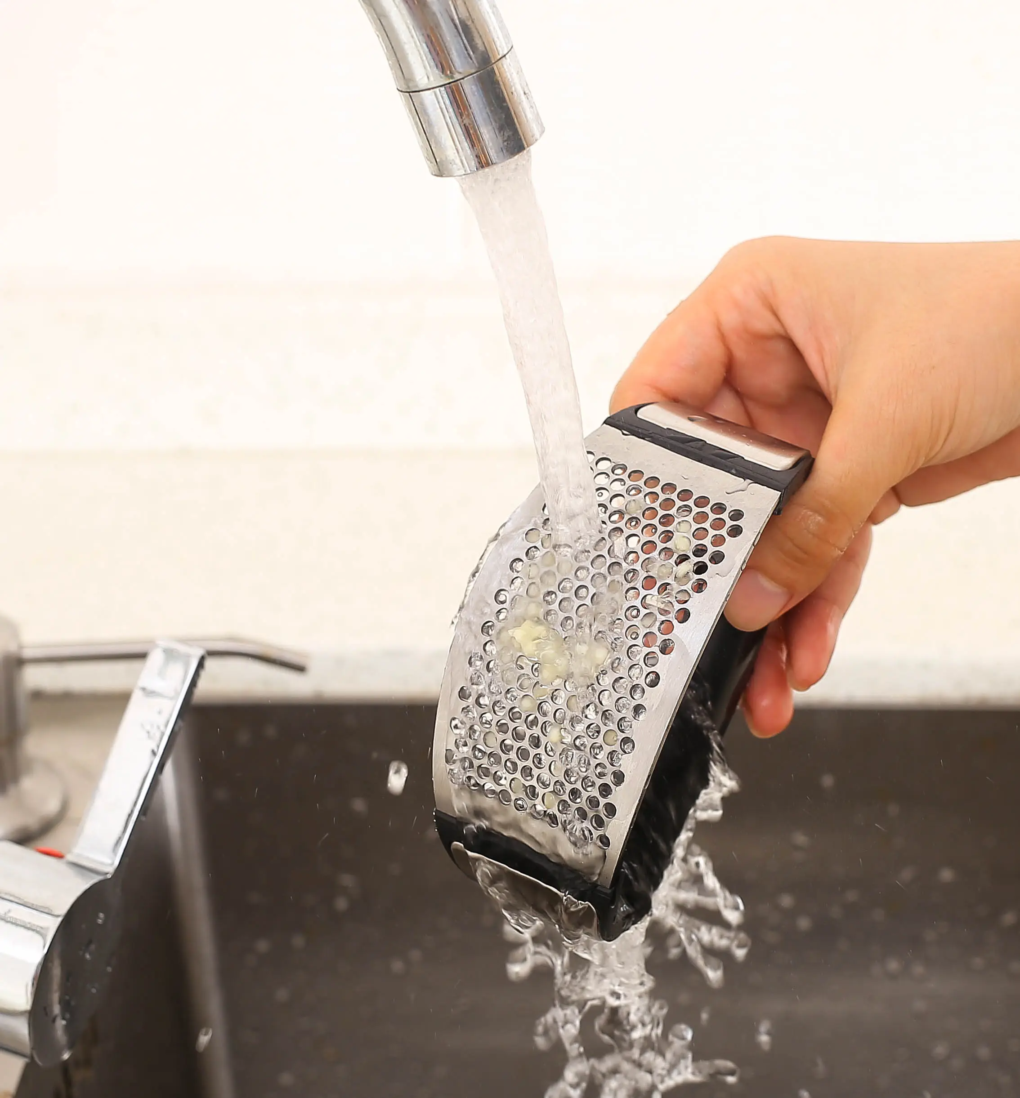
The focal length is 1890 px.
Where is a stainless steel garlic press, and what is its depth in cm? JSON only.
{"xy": [604, 667], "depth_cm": 37.5}
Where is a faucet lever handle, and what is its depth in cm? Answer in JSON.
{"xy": [137, 754], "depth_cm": 41.8}
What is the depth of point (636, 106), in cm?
57.9
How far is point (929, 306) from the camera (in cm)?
42.5
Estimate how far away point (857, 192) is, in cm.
58.8
